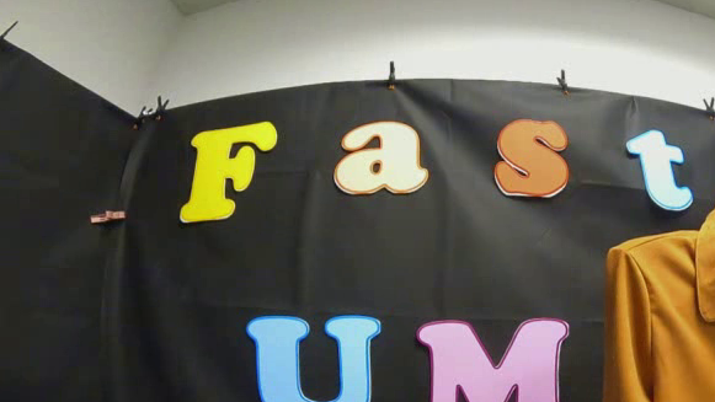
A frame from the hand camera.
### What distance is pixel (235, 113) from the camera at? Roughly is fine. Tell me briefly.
Maybe 1202 millimetres.

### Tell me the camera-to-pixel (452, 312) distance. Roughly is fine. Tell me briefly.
The camera is 875 millimetres from pixel (452, 312).

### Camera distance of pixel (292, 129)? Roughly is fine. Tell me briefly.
1140 millimetres or so.

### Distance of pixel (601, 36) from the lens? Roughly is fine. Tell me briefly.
I'd estimate 1183 millimetres.

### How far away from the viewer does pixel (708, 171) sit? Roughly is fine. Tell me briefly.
Close to 904 millimetres.

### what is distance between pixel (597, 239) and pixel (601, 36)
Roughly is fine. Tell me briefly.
Somewhere around 931 millimetres.

